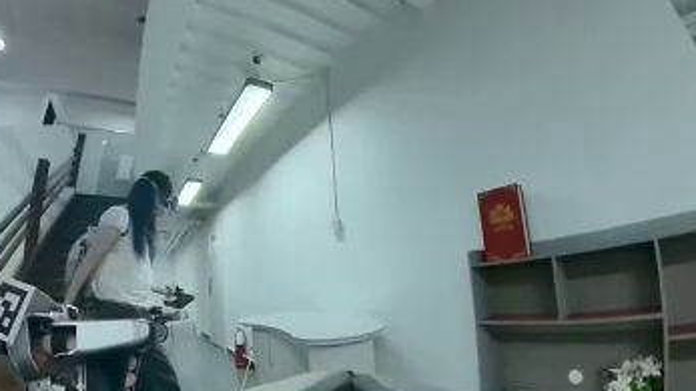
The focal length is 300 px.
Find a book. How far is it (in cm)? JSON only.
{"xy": [502, 221], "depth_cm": 104.0}
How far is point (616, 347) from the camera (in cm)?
73.4
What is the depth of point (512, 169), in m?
1.081
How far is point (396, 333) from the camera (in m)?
1.477
